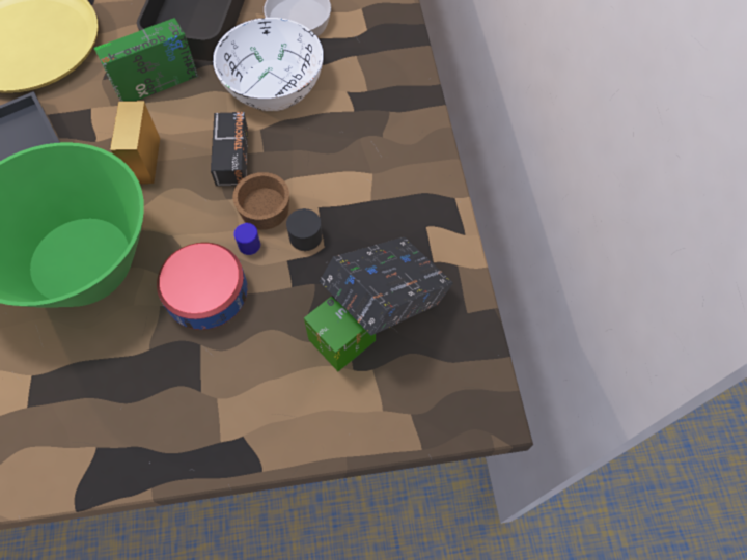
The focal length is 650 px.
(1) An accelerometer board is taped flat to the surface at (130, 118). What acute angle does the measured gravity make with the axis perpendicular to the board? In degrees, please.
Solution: 0 degrees.
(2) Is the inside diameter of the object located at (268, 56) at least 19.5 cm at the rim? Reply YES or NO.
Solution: NO.
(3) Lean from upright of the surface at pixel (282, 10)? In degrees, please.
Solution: 90 degrees.
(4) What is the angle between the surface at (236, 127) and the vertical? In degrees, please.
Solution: 90 degrees.
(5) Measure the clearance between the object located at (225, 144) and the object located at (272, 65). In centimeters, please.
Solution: 1.2 cm.
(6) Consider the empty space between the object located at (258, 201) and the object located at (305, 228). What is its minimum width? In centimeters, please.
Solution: 1.1 cm.
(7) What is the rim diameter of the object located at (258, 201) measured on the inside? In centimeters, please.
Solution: 5.1 cm.
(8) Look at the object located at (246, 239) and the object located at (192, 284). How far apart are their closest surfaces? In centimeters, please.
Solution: 1.4 cm.
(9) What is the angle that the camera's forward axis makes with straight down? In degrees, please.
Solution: 27 degrees.
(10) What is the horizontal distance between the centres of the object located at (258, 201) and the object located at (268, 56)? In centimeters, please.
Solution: 18.0 cm.
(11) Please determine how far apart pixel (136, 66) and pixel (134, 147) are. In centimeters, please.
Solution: 12.9 cm.
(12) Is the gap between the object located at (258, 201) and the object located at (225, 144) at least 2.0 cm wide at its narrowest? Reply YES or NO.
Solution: NO.
